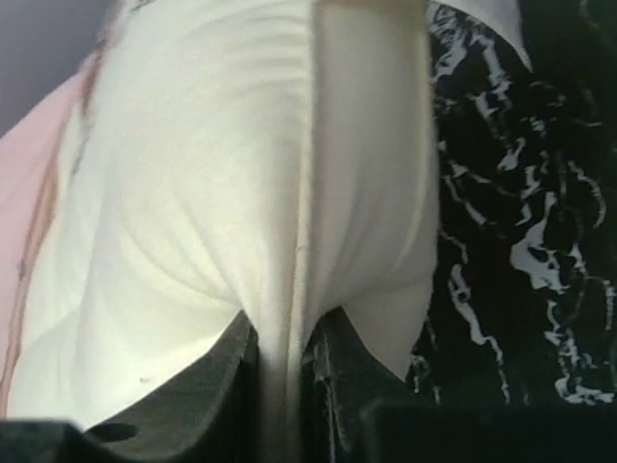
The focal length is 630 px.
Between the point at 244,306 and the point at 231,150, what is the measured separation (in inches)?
1.52

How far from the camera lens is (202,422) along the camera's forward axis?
0.260ft

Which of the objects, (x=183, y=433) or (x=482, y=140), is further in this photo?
(x=482, y=140)

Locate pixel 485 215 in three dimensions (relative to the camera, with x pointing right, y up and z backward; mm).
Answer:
(110, 10, -386)

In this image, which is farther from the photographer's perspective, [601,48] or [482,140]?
[482,140]

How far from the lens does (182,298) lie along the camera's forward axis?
15.4cm

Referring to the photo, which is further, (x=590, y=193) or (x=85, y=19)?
(x=85, y=19)

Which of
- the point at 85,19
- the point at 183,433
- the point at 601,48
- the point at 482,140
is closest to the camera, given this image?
the point at 183,433

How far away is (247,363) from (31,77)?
0.550 metres

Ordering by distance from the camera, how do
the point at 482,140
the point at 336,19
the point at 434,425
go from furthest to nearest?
the point at 482,140 > the point at 336,19 > the point at 434,425

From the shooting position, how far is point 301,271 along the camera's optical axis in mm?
132

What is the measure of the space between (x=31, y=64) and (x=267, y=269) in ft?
1.684

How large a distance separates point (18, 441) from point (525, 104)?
1.231 ft

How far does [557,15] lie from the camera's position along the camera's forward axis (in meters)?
0.358

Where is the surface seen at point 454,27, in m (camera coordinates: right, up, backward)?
(0.093, 0.130, -0.401)

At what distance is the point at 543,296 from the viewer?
1.192 ft

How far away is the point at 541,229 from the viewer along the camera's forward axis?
364 millimetres

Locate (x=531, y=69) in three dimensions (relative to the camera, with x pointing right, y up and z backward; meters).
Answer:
(0.132, 0.096, -0.368)

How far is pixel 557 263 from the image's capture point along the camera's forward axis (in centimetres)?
35.8

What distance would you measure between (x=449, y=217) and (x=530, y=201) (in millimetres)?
54

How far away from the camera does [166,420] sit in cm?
8.2

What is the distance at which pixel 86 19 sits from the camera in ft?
1.706

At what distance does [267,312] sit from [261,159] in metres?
0.036
